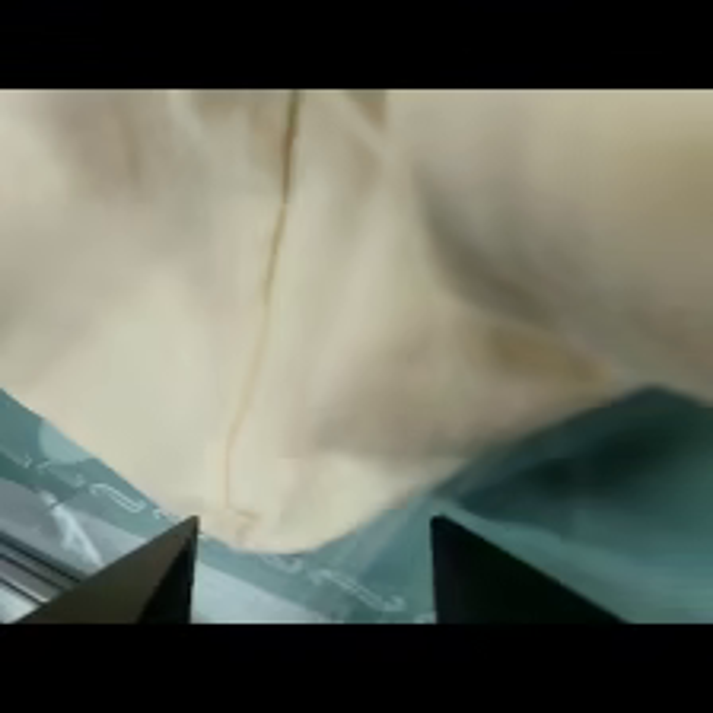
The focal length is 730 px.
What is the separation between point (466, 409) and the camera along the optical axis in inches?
5.35

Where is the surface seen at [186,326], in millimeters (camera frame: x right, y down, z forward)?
(-29, -17, 173)

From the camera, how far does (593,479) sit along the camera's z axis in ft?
0.455

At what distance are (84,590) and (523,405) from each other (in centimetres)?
9.1

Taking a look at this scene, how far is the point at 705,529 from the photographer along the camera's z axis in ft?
0.428

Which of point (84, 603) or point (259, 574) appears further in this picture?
point (259, 574)

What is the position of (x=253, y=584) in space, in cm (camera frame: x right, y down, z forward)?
(-2.0, 6.6, 25.9)

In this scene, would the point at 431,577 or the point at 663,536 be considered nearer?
the point at 663,536

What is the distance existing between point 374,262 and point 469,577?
0.078m

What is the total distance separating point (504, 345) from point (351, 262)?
0.031 m

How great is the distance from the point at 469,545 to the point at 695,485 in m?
0.057

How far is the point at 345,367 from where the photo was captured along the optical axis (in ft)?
0.472

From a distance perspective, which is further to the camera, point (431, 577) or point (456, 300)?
point (431, 577)

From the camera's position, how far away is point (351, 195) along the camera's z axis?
12.3 centimetres

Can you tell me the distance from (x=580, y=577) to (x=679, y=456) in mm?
44

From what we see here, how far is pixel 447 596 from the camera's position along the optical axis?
0.181 metres

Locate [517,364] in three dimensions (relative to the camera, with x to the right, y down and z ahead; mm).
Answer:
(36, -6, 126)

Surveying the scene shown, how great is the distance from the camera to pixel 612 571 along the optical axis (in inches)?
5.89

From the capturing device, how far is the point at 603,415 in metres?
0.125

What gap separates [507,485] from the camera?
15.3cm
